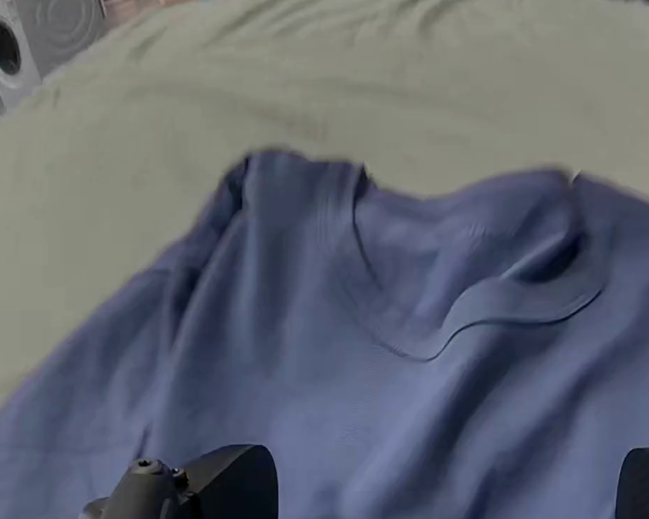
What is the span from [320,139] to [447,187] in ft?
0.313

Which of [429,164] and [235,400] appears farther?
[429,164]

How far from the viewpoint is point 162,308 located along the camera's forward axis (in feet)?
0.607

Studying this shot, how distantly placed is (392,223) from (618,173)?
151 mm

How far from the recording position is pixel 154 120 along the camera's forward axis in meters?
0.337

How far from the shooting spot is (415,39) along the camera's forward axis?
0.373 metres

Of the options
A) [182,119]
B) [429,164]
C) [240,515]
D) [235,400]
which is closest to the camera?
[240,515]

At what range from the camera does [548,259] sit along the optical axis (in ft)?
0.471

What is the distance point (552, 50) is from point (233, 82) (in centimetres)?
32.2

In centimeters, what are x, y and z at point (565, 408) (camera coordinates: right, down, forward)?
(7.9, 5.2, 11.3)

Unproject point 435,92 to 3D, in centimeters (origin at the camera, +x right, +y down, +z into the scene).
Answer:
(7.9, -12.9, 28.4)

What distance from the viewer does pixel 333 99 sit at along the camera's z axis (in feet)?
0.973

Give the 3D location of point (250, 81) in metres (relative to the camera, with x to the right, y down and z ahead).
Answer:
(-0.076, -0.160, 0.350)

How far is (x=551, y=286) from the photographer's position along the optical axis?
13.9cm

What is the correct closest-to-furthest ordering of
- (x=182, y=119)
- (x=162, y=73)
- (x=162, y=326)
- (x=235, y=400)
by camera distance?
(x=235, y=400)
(x=162, y=326)
(x=182, y=119)
(x=162, y=73)

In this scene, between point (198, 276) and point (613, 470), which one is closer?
point (613, 470)

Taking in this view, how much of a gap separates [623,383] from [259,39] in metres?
0.490

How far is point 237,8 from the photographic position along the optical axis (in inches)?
23.39

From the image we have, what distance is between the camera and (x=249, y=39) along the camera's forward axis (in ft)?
1.462

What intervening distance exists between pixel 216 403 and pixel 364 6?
53.2 centimetres

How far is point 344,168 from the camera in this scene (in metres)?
0.206

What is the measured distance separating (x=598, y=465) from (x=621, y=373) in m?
0.037
